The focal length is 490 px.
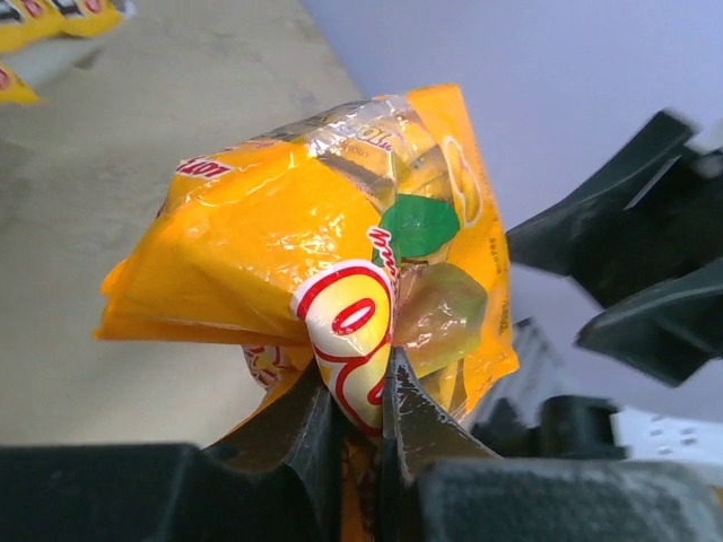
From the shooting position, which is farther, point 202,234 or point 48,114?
point 48,114

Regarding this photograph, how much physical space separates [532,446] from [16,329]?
45.4 cm

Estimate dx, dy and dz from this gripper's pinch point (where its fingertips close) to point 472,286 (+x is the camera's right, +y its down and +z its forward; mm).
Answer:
(40, -21, 31)

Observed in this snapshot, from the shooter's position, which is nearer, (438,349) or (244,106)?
(438,349)

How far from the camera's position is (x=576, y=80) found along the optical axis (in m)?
0.615

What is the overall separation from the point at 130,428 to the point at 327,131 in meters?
0.279

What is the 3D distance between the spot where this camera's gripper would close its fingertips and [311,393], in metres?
0.048

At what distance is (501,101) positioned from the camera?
0.674m

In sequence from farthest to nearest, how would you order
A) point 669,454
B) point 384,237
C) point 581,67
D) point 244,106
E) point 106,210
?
point 581,67 → point 244,106 → point 669,454 → point 106,210 → point 384,237

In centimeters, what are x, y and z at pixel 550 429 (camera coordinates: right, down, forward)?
(18.9, 15.8, 47.0)

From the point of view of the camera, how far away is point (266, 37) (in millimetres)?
635

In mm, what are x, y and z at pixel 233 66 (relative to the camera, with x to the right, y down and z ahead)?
(-145, -233, 563)

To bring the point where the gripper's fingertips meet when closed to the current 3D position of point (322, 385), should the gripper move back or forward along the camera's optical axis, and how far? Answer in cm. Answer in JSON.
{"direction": "back", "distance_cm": 4.0}

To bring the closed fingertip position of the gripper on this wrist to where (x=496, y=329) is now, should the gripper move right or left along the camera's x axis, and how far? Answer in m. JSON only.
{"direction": "right", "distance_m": 0.053}

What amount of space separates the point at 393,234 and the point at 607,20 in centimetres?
61.0

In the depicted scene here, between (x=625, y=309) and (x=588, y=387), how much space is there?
66.6 cm

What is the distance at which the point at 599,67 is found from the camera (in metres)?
0.596

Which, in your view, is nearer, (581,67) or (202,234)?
(202,234)

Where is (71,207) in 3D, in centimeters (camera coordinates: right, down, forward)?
(-20.8, -4.6, 36.2)

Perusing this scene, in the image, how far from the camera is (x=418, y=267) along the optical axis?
0.151 metres

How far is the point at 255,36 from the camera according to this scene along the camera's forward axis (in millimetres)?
620

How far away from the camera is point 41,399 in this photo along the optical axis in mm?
297

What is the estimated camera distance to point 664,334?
0.209 meters

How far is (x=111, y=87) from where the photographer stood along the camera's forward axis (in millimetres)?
433

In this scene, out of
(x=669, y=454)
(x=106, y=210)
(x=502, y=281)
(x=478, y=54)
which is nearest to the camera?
(x=502, y=281)

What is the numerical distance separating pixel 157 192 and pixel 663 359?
1.264 ft

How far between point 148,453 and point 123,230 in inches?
15.26
